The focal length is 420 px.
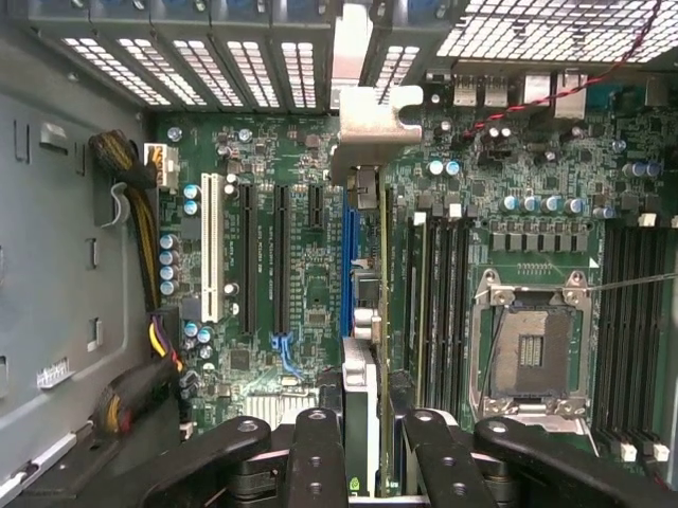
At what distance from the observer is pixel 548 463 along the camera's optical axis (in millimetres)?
86

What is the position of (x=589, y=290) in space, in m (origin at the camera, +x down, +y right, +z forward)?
(0.019, 0.155, 0.255)

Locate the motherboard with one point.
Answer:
(307, 275)

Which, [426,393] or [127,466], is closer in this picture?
[127,466]

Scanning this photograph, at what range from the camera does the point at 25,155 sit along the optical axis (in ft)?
0.494

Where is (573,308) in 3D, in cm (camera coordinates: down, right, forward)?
(3.1, 14.7, 25.8)

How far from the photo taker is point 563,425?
256 millimetres

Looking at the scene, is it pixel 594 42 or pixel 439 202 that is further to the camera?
pixel 439 202

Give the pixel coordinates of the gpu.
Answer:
(361, 319)

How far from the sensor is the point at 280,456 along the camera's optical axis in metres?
0.096

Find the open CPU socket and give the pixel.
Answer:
(527, 350)

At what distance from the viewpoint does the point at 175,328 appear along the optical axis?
246 millimetres

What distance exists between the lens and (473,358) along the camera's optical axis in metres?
0.261

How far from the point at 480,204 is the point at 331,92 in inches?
4.47

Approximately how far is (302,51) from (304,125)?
0.089 m

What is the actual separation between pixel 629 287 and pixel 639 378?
6.0 centimetres

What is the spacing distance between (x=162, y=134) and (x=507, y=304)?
234 millimetres

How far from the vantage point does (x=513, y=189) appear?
0.255 metres

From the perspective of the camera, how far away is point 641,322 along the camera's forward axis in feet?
0.862
